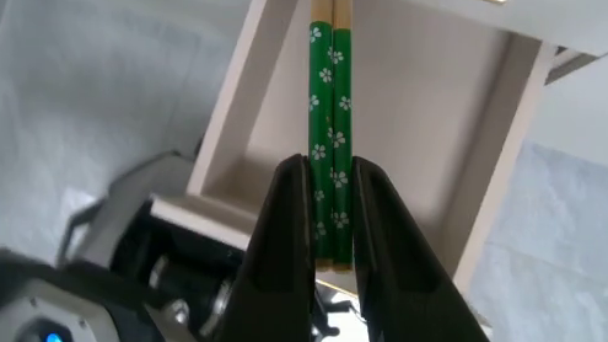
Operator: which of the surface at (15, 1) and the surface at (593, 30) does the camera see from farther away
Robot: the surface at (15, 1)
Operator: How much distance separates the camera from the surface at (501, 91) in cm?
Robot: 53.1 centimetres
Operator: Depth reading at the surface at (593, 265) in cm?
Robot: 89.5 centimetres
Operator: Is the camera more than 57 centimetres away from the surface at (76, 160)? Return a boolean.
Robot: true
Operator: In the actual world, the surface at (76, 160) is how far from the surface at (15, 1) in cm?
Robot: 45.0 centimetres
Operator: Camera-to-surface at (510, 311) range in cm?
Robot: 91.3 centimetres
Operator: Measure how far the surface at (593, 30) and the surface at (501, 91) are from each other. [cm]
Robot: 17.7 centimetres
